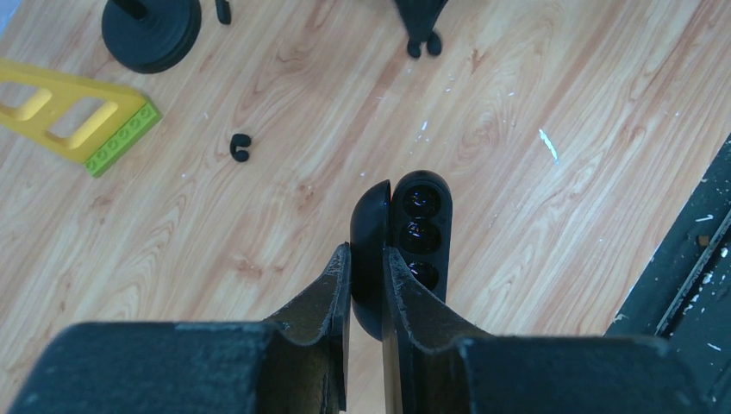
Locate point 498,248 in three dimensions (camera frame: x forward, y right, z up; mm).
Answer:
(311, 106, -32)

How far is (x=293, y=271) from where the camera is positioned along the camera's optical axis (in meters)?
0.34

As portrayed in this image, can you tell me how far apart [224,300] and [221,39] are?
0.864ft

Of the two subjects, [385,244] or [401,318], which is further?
[385,244]

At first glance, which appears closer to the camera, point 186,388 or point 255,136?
point 186,388

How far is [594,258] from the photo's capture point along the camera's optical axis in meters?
0.30

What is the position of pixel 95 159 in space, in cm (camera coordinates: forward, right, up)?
(38.2, -28.7, 5.2)

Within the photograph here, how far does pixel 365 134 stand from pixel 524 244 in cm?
16.8

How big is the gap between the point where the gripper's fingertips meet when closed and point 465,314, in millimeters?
192

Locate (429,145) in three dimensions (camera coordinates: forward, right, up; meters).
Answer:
(0.331, 0.051, 0.058)

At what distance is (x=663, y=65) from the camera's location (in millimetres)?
303

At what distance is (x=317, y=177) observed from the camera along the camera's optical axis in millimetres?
347

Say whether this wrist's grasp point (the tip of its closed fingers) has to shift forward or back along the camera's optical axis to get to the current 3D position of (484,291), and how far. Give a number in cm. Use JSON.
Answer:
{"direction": "forward", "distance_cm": 16.1}

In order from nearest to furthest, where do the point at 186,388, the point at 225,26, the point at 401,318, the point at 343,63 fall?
the point at 186,388 < the point at 401,318 < the point at 343,63 < the point at 225,26

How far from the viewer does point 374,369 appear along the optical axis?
0.32m

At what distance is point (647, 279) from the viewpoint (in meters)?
0.30

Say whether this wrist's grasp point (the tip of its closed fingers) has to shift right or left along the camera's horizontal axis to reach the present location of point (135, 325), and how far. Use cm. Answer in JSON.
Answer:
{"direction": "left", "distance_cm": 2.1}

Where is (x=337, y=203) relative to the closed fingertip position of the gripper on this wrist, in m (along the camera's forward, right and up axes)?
(0.191, -0.030, 0.023)

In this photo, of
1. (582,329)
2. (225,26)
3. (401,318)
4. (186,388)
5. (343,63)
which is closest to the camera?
(186,388)

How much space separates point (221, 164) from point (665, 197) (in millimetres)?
390

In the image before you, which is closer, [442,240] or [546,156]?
[442,240]

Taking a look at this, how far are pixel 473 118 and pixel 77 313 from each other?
0.44m

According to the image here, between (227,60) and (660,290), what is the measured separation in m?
0.45

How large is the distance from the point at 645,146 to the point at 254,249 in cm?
34.7

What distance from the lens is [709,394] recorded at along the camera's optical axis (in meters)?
0.27

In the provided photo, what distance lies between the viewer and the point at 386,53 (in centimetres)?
34.7

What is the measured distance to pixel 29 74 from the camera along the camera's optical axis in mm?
287
